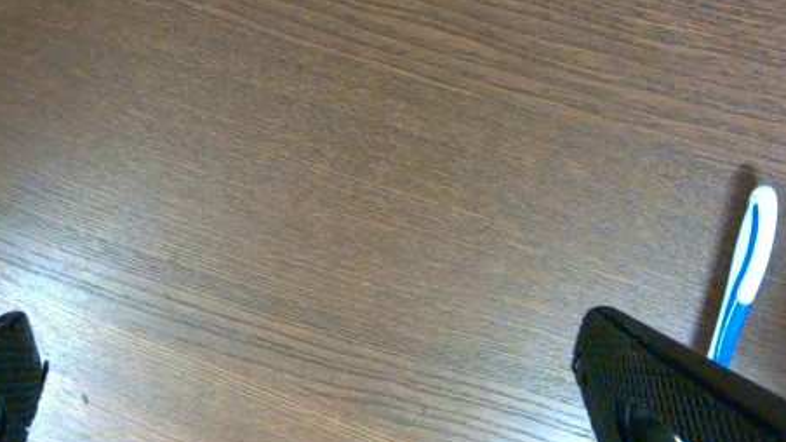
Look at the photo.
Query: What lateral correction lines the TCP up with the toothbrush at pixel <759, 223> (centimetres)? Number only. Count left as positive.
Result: -18.3
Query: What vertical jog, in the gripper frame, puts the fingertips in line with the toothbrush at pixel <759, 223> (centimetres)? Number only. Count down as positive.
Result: 5.9
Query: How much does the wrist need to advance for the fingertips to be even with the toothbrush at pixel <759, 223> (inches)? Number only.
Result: 4.8
